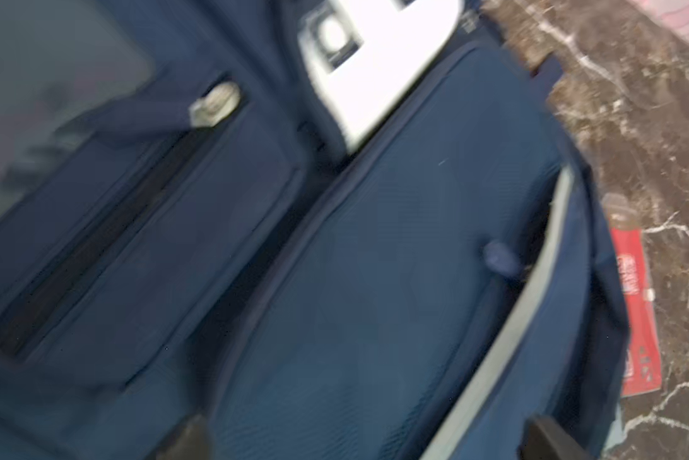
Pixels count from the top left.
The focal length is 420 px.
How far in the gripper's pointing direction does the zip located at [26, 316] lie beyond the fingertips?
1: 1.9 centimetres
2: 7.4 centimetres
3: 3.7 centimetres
3

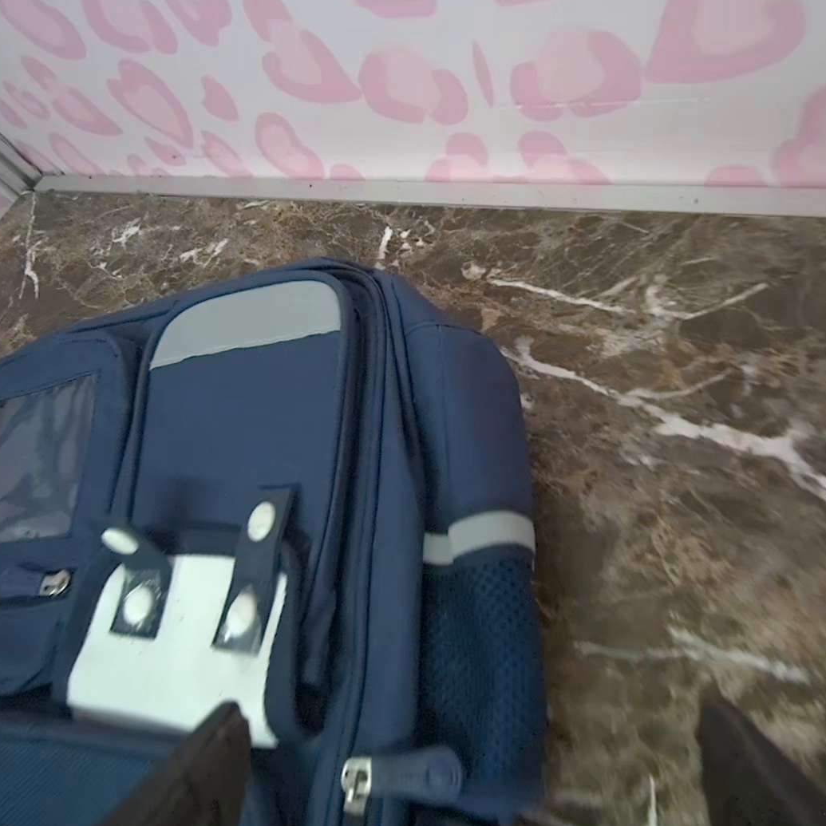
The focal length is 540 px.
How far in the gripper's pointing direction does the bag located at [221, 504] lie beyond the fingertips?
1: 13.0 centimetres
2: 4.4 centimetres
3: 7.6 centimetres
1

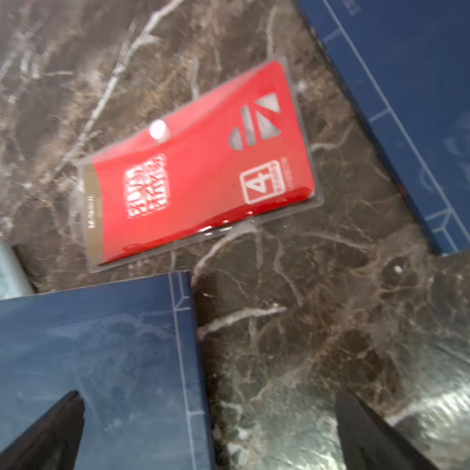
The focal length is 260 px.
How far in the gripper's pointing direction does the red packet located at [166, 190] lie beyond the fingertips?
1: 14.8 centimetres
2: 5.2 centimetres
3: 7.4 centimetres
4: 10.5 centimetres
4

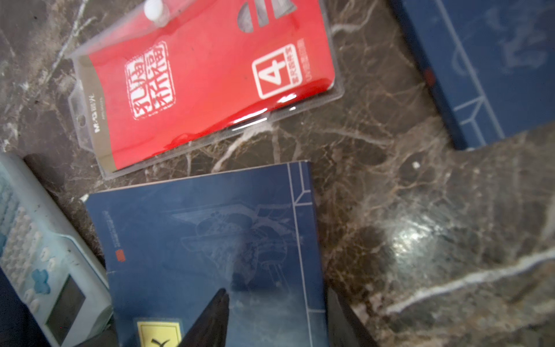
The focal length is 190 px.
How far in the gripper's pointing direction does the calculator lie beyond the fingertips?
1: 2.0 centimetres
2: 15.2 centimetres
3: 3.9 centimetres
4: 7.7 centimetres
3

